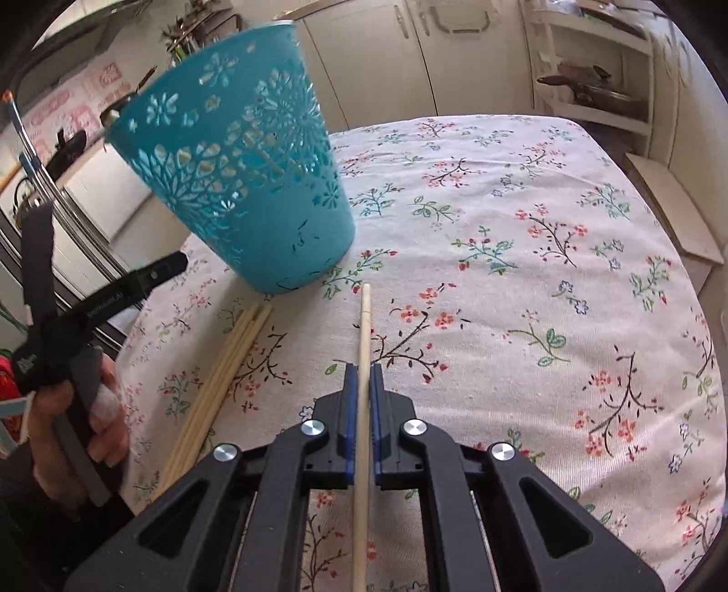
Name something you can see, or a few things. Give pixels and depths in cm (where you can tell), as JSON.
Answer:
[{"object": "floral tablecloth", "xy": [523, 283], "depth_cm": 13.8}, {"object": "single wooden chopstick", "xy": [363, 328], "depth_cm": 14.9}, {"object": "white shelf rack", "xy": [592, 59]}, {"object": "teal cut-out basket", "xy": [246, 191], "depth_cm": 12.4}]

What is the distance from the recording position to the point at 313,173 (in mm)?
145

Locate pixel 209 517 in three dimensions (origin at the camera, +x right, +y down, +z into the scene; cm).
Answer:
(-3.5, 4.8, 4.2)

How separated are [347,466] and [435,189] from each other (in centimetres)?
20.7

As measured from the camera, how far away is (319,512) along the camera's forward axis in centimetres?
10.0

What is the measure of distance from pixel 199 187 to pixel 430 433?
5.71 inches

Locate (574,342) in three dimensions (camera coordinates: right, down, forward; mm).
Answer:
(103, 18, 108)

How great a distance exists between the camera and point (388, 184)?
0.233 metres

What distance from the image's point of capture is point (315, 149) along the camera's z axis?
0.139 m

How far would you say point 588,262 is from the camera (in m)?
0.128

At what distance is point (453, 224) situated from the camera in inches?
7.13

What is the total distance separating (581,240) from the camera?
13.8 cm

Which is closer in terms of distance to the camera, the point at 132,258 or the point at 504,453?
the point at 504,453

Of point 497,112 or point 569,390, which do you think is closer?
point 569,390

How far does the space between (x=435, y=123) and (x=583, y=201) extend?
0.697 feet

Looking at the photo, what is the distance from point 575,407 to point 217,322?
0.235 metres

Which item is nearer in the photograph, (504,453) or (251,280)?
(504,453)

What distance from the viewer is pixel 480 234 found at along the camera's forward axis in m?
0.169
